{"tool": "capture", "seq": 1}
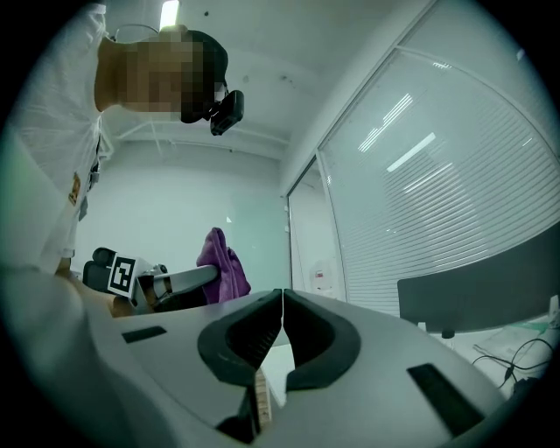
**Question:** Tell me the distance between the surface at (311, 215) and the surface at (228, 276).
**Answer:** roughly 1.95 meters

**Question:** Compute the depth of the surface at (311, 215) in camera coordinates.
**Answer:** roughly 2.04 meters

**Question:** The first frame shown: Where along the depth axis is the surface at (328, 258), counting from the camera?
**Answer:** roughly 1.84 meters

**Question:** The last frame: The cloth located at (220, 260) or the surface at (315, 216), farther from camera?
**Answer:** the surface at (315, 216)

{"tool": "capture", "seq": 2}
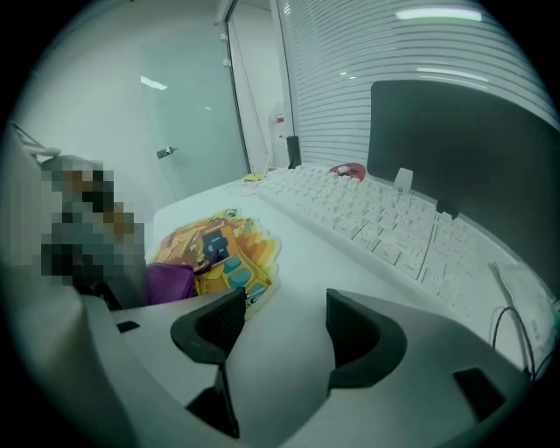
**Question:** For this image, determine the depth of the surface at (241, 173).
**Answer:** roughly 1.47 meters

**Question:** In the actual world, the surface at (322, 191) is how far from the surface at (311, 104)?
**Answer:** roughly 0.46 meters

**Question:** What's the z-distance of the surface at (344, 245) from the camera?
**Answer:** roughly 0.13 meters

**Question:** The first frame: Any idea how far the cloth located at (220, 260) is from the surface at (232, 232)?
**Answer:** roughly 1.61 meters

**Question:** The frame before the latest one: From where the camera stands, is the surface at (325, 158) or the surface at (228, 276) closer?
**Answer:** the surface at (228, 276)

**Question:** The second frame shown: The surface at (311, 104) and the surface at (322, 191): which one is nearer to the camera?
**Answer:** the surface at (322, 191)

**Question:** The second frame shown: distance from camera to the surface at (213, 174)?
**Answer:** roughly 1.32 meters

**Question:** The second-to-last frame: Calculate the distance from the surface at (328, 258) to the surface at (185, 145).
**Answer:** roughly 3.23 meters

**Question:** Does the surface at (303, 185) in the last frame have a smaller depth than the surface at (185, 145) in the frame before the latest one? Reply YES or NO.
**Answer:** YES

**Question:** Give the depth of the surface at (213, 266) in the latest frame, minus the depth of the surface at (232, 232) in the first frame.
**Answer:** -1.55 meters

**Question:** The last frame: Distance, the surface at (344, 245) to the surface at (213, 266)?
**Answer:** roughly 0.15 meters

